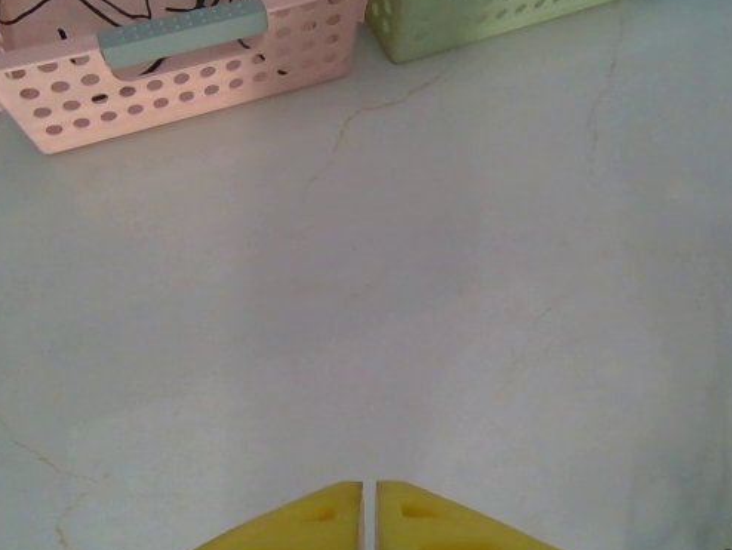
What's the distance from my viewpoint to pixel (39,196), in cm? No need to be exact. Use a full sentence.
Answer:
Pixel (39,196) lies at roughly 33 centimeters from the camera.
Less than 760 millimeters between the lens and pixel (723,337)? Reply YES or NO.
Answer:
YES
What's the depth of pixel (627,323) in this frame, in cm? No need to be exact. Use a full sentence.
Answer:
Pixel (627,323) appears at a camera distance of 33 centimeters.
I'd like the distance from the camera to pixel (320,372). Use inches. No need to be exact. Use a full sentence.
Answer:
From the lens, pixel (320,372) is about 12 inches away.
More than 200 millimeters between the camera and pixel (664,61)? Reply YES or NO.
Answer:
YES
